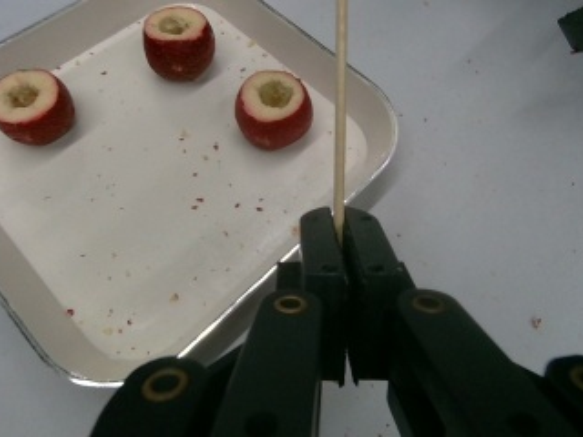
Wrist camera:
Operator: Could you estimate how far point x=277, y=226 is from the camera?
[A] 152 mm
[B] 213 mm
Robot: [A]
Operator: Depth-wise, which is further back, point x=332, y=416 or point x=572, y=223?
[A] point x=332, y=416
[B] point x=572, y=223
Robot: [B]
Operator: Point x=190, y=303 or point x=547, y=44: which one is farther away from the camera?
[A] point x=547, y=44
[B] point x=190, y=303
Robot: [A]
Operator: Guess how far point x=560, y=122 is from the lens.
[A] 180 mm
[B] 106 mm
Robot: [A]
